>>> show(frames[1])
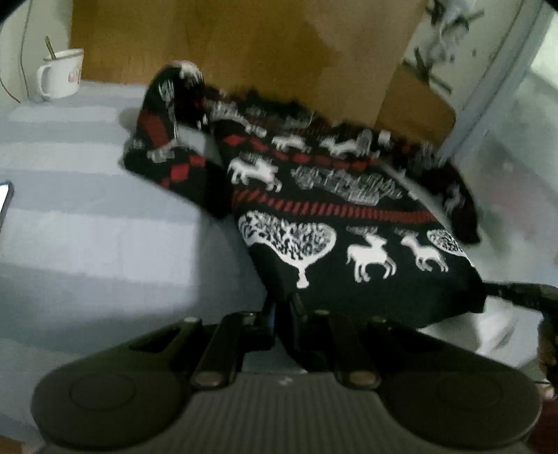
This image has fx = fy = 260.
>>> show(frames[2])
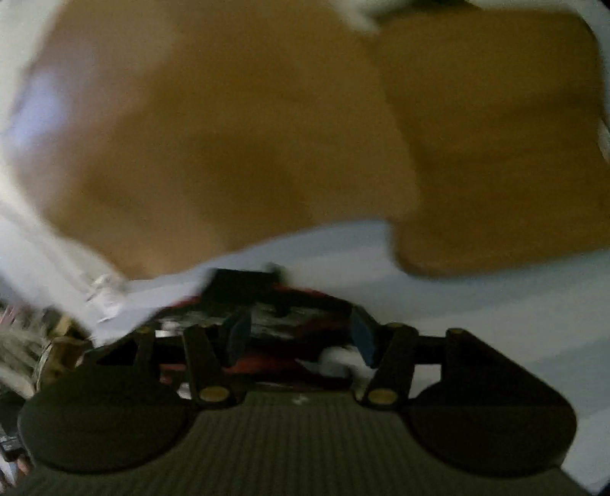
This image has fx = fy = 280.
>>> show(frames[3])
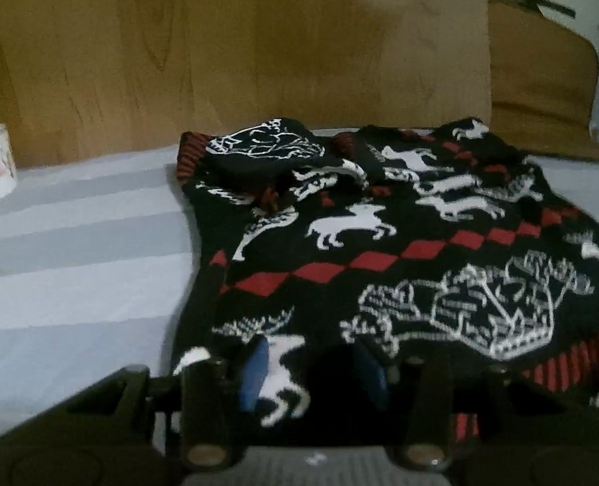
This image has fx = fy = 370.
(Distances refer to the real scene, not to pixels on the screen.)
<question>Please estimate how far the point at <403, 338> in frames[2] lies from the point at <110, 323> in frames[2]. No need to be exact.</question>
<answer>95 cm</answer>
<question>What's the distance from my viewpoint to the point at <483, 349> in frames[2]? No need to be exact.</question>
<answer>8 cm</answer>
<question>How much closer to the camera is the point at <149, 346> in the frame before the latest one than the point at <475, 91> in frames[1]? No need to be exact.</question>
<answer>53 cm</answer>
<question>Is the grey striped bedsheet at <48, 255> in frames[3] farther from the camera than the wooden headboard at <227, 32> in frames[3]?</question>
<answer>no</answer>
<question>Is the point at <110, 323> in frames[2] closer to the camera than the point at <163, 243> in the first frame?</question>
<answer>no</answer>
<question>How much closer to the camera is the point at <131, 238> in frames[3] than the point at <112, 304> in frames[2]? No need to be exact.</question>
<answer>47 cm</answer>
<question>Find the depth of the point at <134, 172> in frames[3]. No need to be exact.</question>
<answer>39 cm</answer>
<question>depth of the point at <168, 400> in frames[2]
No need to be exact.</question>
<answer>5 cm</answer>
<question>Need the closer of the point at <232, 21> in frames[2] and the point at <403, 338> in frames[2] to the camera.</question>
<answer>the point at <403, 338> in frames[2]</answer>
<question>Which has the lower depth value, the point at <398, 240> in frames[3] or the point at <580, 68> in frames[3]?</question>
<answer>the point at <398, 240> in frames[3]</answer>
